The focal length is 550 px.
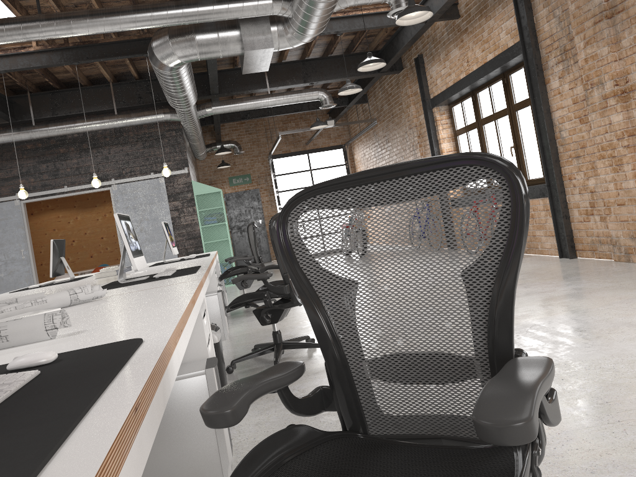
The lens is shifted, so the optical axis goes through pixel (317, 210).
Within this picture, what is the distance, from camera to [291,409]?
1252mm

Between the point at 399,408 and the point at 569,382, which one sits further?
the point at 569,382

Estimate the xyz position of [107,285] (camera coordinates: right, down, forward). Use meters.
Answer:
(-1.50, 0.53, 3.93)

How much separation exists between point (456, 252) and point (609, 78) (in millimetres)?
5138

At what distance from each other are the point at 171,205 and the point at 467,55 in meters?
5.83

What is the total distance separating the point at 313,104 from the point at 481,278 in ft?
41.4

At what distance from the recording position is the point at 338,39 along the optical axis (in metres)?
9.82

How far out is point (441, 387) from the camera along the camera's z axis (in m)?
1.21

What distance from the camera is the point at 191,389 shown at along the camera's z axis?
89.2 inches

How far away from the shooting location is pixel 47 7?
7013 mm

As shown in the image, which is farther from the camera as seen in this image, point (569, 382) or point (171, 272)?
point (171, 272)

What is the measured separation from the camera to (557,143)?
6468 mm

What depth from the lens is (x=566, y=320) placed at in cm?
378

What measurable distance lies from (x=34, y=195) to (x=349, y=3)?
704cm

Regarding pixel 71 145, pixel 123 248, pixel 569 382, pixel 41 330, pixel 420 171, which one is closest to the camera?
pixel 420 171

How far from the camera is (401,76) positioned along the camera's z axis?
35.8 ft

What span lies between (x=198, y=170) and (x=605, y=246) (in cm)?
1150

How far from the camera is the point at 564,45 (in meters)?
6.06

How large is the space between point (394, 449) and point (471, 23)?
25.5 feet

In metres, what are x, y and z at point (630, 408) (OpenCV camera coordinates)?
(1.28, 0.81, 2.25)

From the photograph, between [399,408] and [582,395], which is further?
[582,395]

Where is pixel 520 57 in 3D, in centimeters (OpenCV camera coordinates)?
(259, -196, 703)

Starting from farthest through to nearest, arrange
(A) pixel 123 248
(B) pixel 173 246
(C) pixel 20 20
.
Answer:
(B) pixel 173 246 > (C) pixel 20 20 > (A) pixel 123 248
